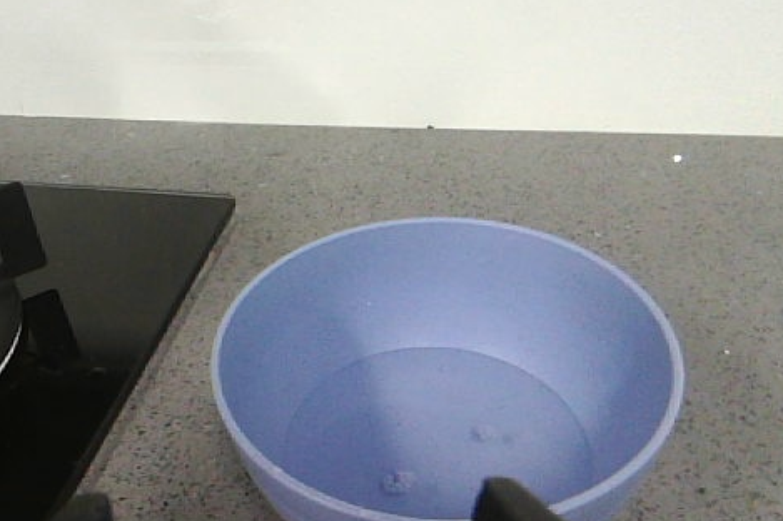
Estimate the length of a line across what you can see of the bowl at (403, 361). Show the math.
Real span ≈ 14.4 cm
Edges: (247, 469), (657, 306)
Span in the image = sqrt((657 - 247)^2 + (469 - 306)^2) = 441 px
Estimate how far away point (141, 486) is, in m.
0.32
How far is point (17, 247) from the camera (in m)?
0.41
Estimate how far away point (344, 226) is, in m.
0.46
